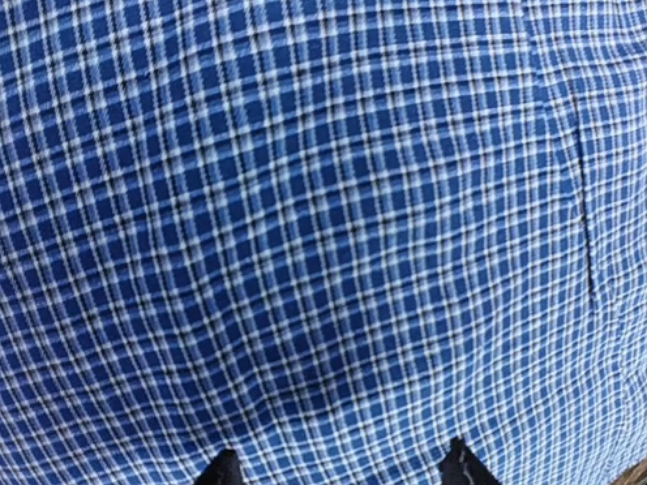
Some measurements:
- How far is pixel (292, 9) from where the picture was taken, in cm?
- 8.2 centimeters
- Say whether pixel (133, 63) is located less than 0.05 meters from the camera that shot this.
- No
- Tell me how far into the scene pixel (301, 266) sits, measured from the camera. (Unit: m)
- 0.098 meters
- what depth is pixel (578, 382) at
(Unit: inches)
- 5.4 inches
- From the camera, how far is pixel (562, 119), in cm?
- 10.5 centimeters
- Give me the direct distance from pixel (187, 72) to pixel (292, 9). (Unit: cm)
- 2.5 centimeters
